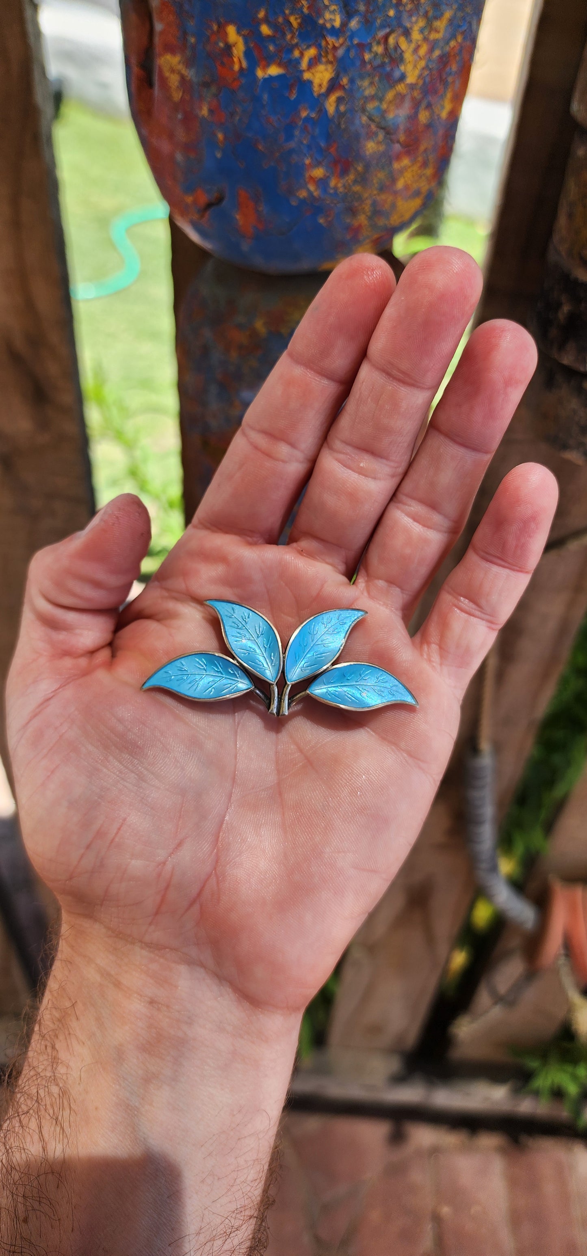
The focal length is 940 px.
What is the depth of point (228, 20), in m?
0.351
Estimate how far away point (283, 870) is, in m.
0.467
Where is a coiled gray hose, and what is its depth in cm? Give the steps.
Position in the image: (489, 840)
Edge pixels: (469, 751), (520, 927)
Size in the image = √((520 - 469)² + (927 - 751)²) = 183 px
Physical size ≈ 12.8 cm
Depth = focal length · physical size / size in the image = 940 · 12.8 / 183 = 65.7 cm
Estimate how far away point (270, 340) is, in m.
0.463
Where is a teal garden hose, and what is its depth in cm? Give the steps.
Position in the image: (123, 251)
Edge pixels: (91, 301), (159, 201)
Size in the image = √((159 - 91)² + (301 - 201)²) = 121 px
Physical size ≈ 19.0 cm
Depth = focal length · physical size / size in the image = 940 · 19.0 / 121 = 147.6 cm
